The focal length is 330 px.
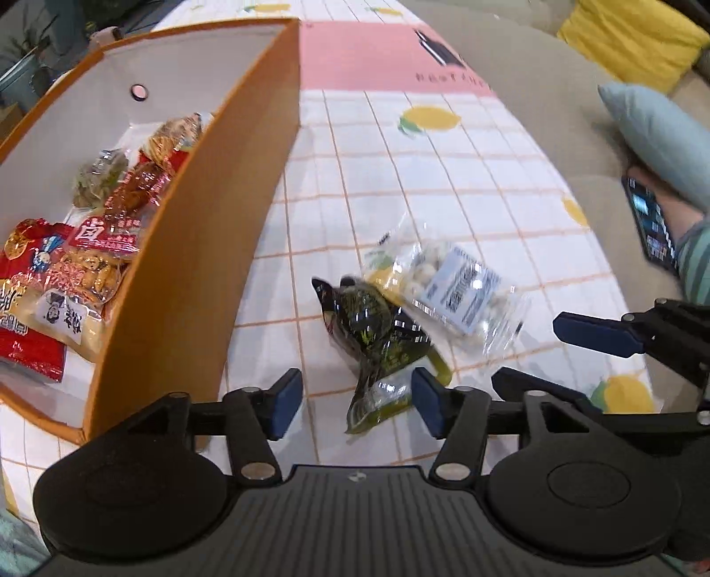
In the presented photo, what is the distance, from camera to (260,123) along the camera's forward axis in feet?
0.56

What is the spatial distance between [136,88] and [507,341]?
0.41 meters

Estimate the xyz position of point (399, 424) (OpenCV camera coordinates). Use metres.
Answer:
(0.025, 0.076, 0.185)

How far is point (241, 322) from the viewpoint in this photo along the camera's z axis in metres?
0.20

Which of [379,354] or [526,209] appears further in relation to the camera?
[526,209]

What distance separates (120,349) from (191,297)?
5.1 centimetres

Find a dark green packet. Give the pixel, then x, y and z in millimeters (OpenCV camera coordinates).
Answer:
[377, 337], at (11, 21, 175)

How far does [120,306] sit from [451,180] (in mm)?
268

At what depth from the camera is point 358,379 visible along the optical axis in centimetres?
19.3

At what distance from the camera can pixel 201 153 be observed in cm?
11.2

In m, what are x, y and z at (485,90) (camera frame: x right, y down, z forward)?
(0.174, -0.277, 0.359)

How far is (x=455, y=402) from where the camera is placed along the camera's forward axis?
9.9 centimetres

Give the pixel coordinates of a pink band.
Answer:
(391, 58)

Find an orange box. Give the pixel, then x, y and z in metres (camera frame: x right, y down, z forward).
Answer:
[199,248], at (-0.067, -0.021, 0.130)

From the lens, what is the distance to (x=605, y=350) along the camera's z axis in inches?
5.63

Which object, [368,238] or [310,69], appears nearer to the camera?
[368,238]

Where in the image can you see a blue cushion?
(656,132)

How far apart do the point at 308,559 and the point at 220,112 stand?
0.15 metres

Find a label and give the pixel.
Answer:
[452,292]

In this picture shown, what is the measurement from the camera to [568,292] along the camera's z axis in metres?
0.24

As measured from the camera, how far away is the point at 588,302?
23.8 cm

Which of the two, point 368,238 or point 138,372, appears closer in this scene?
point 138,372
